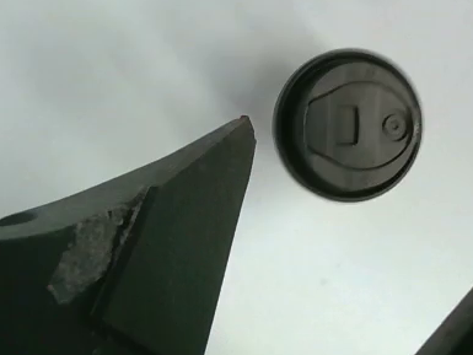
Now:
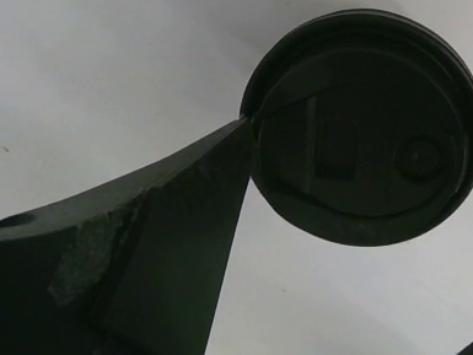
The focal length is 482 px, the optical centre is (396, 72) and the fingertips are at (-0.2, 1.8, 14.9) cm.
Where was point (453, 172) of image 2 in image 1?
[413, 133]
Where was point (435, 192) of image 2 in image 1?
[405, 146]
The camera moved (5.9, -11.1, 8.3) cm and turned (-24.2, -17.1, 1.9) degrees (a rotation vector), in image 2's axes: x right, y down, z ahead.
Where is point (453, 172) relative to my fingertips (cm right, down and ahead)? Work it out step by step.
In image 1: (413, 133)
Lens distortion: small
With the camera's turn undone = (413, 133) rotated by (24.2, 17.1, -1.9) degrees = (568, -83)
Shift in y = -83 - 172 = -255 px
Pixels from centre = -83 - 72 = -155 px
Depth = (focal length · move down - pixels from centre · move ahead) / shift = (482 · (-11.1) - (-155) · 8.3) / (-255) = (-5350.2 - (-1286.5)) / (-255) = -4063.7 / (-255) = 15.9 cm
Right of the camera = (x - centre x) · depth / focal length = (453 - 396) · 15.9 / 482 = 1.9 cm
Down from the camera = (y - centre y) · depth / focal length = (172 - 72) · 15.9 / 482 = 3.3 cm
From the fingertips = (right, down, depth) - fingertips = (1.9, 3.3, 15.9) - (-0.2, 1.8, 14.9) = (2.1, 1.5, 1.0) cm
If I closed now, would that point be between the fingertips? maybe
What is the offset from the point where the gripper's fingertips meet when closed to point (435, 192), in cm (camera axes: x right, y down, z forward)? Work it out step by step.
In image 1: (405, 146)
Lens distortion: small
With the camera's turn undone = (405, 146) rotated by (24.2, 17.1, -1.9) degrees = (558, -68)
Shift in y = -68 - 192 = -260 px
Pixels from centre = -68 - 72 = -140 px
Depth = (focal length · move down - pixels from centre · move ahead) / shift = (482 · (-11.1) - (-140) · 8.3) / (-260) = (-5350.2 - (-1162)) / (-260) = -4188.2 / (-260) = 16.1 cm
Right of the camera = (x - centre x) · depth / focal length = (435 - 396) · 16.1 / 482 = 1.3 cm
Down from the camera = (y - centre y) · depth / focal length = (192 - 72) · 16.1 / 482 = 4.0 cm
From the fingertips = (right, down, depth) - fingertips = (1.3, 4.0, 16.1) - (-0.2, 1.8, 14.9) = (1.5, 2.2, 1.2) cm
If I closed now, would that point be between the fingertips? no
